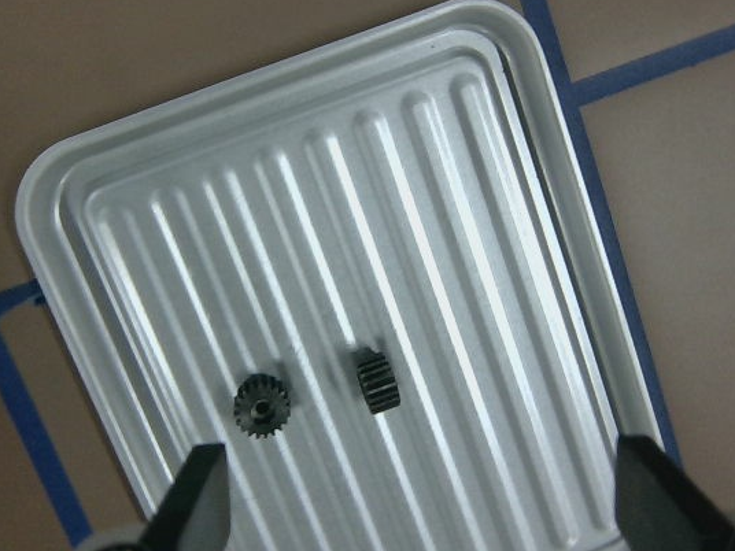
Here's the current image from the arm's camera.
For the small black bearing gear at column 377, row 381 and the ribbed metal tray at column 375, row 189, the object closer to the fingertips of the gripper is the small black bearing gear.
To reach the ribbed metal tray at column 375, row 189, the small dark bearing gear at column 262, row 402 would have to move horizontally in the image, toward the right.
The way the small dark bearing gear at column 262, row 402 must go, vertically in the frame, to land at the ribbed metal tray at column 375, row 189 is up.
